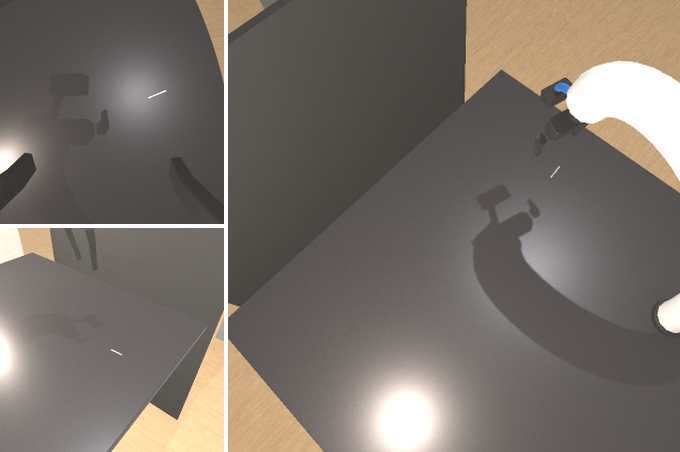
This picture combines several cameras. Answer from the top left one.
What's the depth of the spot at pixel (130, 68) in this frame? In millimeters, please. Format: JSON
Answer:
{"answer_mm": 360}
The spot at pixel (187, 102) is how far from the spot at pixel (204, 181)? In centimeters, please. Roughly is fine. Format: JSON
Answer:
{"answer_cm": 22}
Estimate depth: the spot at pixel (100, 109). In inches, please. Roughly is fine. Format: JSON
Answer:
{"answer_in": 15}
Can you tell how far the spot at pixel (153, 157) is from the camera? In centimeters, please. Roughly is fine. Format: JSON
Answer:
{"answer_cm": 38}
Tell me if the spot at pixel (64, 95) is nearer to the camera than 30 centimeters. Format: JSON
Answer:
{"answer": false}
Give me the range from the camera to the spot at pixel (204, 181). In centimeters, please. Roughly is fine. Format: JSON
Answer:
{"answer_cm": 39}
